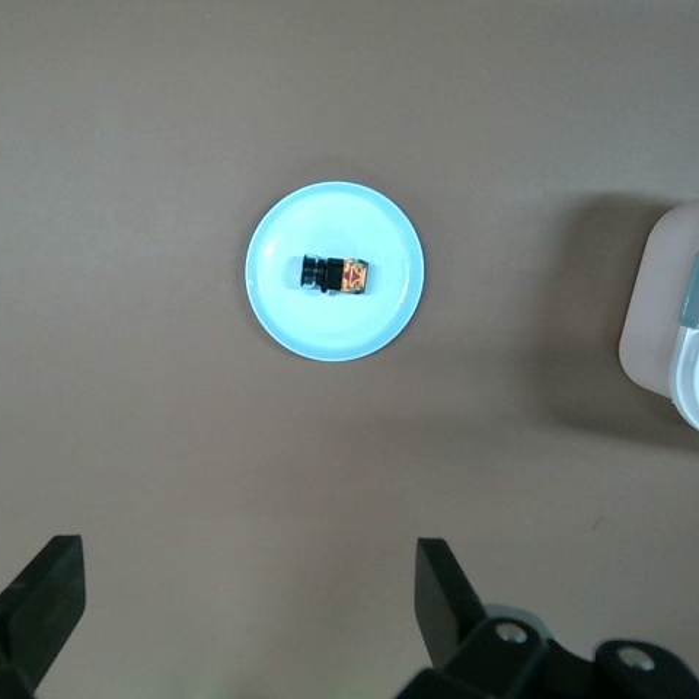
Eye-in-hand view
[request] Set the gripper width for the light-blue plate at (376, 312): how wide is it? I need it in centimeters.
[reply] 18.7 cm
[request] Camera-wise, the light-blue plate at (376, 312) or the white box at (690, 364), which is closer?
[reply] The white box
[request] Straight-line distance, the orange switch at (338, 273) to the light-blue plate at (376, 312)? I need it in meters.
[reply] 0.065 m
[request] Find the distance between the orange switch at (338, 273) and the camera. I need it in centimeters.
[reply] 57.2 cm
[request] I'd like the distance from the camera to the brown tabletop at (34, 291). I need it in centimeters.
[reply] 61.8 cm
